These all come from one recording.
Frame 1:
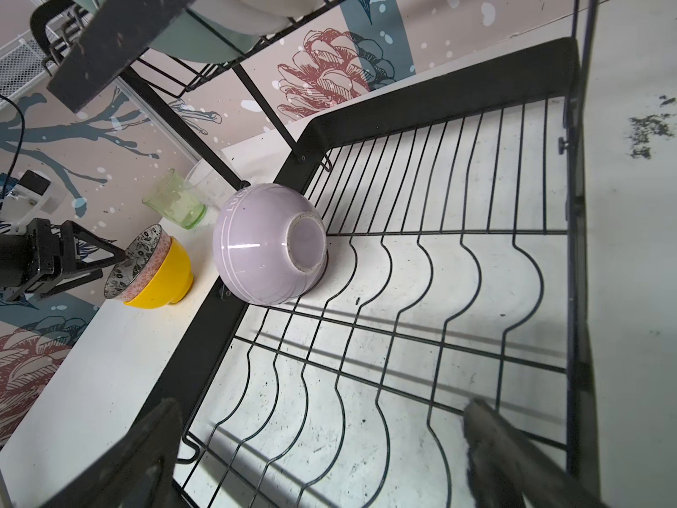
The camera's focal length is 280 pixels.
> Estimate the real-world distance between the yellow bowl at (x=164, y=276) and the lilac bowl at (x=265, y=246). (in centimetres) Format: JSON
{"value_cm": 23.2}
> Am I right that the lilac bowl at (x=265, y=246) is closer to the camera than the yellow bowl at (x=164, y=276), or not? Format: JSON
{"value": true}
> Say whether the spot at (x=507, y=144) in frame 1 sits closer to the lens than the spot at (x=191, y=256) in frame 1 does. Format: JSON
{"value": true}
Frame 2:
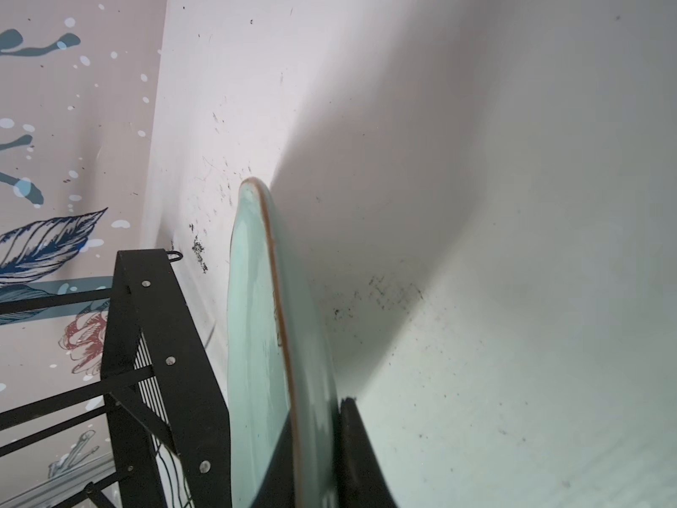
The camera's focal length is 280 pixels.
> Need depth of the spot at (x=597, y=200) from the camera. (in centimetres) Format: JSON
{"value_cm": 11.1}
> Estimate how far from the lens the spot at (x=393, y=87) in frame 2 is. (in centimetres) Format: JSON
{"value_cm": 16.0}
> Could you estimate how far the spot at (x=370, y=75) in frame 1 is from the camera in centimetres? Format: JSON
{"value_cm": 52.5}
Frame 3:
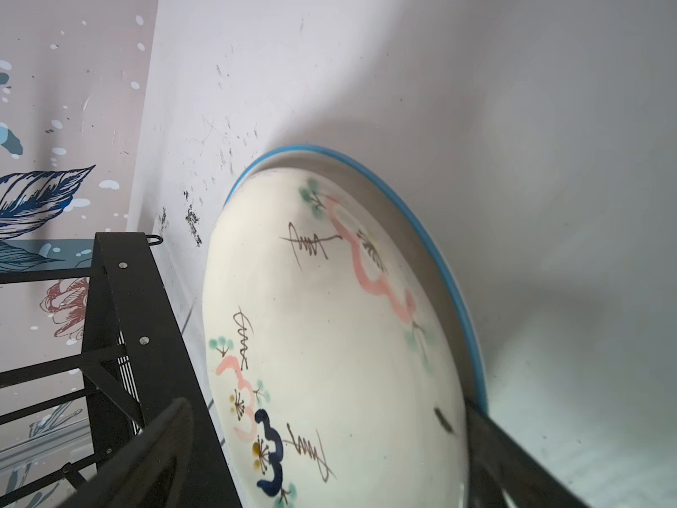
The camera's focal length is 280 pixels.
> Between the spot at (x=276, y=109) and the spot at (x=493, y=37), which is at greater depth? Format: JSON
{"value": "spot at (x=276, y=109)"}
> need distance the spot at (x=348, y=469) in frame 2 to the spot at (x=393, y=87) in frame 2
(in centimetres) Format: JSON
{"value_cm": 16.5}
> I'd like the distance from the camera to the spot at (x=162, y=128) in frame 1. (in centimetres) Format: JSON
{"value_cm": 74.4}
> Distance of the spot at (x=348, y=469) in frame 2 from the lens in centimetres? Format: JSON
{"value_cm": 6.6}
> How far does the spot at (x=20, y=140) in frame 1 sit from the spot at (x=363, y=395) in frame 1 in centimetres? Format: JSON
{"value_cm": 78.1}
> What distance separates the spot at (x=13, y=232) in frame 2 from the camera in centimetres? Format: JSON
{"value_cm": 41.3}
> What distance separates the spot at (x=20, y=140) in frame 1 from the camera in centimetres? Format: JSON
{"value_cm": 52.6}
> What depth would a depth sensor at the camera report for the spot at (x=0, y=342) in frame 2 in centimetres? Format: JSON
{"value_cm": 48.3}
